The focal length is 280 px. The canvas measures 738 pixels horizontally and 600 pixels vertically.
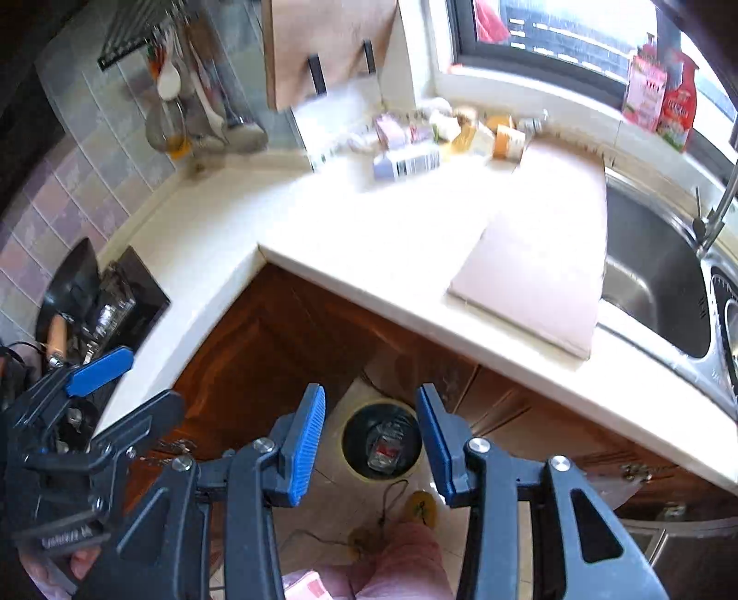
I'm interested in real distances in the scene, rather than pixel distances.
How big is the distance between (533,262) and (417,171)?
241 millimetres

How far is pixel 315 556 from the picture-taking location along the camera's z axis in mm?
730

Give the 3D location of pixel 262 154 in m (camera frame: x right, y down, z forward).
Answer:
(-0.230, -0.347, 0.500)

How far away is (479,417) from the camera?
530 mm

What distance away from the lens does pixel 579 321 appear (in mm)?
236

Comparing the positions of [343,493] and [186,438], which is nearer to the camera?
[186,438]

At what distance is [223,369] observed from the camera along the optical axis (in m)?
0.454

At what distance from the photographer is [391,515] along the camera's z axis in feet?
2.561

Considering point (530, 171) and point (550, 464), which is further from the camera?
point (530, 171)

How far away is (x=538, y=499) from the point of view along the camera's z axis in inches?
2.43

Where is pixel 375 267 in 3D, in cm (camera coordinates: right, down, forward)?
(0.6, -5.9, 32.6)

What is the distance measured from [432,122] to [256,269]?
1.398 feet

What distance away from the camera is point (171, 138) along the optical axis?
17.60 inches

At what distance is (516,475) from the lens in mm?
67

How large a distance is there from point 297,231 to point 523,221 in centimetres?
31.3

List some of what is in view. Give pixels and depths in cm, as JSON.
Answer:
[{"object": "bin", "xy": [382, 442], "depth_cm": 86.4}]

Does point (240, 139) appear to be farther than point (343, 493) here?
No

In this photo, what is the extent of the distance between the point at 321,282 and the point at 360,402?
0.724 meters
